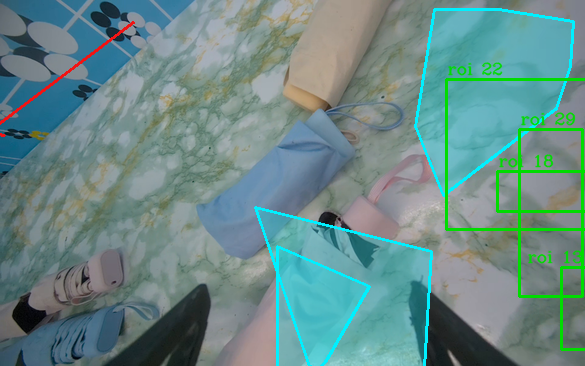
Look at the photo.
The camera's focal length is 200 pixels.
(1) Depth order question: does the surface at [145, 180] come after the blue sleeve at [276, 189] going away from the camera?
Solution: Yep
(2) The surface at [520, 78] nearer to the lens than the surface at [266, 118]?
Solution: Yep
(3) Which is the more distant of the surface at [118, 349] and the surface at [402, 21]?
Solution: surface at [118, 349]
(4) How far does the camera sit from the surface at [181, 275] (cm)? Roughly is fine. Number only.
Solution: 26
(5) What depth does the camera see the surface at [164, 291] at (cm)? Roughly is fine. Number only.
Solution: 26
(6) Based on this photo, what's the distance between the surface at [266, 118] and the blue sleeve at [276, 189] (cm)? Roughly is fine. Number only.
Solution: 11
